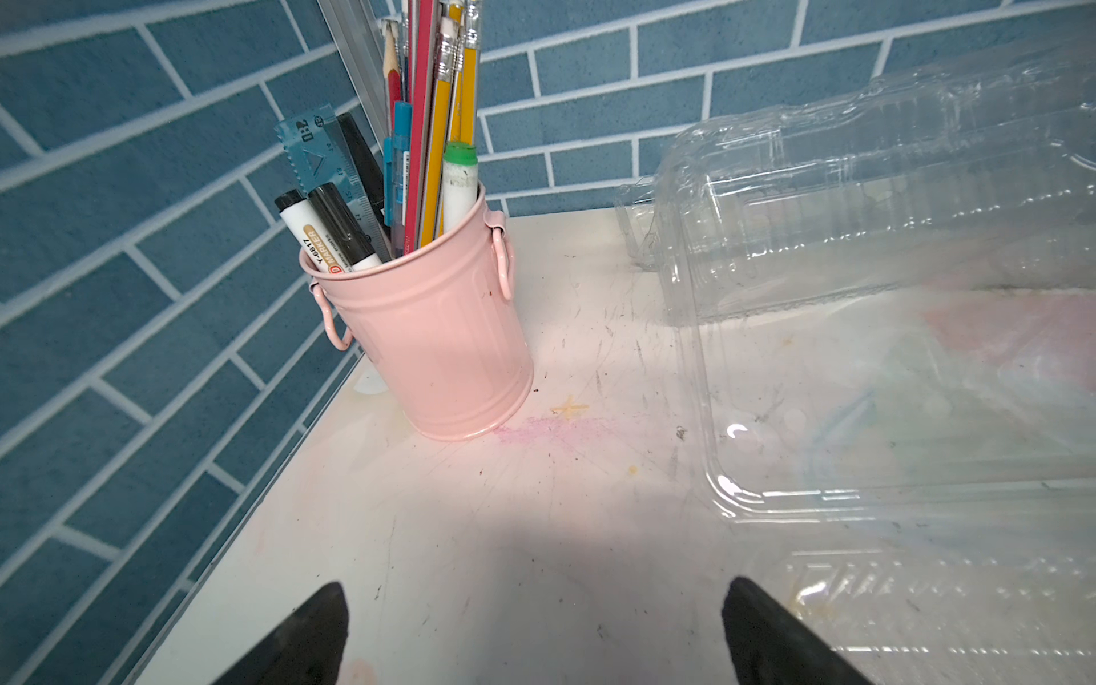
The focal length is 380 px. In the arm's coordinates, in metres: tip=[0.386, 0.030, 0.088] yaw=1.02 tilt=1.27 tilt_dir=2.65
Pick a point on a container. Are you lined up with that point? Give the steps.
Container: at (428, 312)
Spot straight below the gripper: (574, 656)
Offset right in the image ≈ -0.052 m
Offset up in the image ≈ 0.113 m
Image right, in the arm's axes = (cos(yaw), sin(yaw)) = (cos(1.02), sin(1.02)) = (0.523, 0.852)
Image up, in the arm's axes = (-sin(yaw), cos(yaw)) = (-0.852, 0.523)
Move = offset right × image right + offset up × image up = -0.052 × (0.523, 0.852) + 0.113 × (-0.852, 0.523) = (-0.123, 0.015) m
Goal = tip + move = (0.386, 0.030) + (-0.123, 0.015) = (0.263, 0.045) m
Distance to move = √((-0.123)² + 0.015²) = 0.124 m
Lined up (within 0.02 m)? 0.124 ≥ 0.02, so no
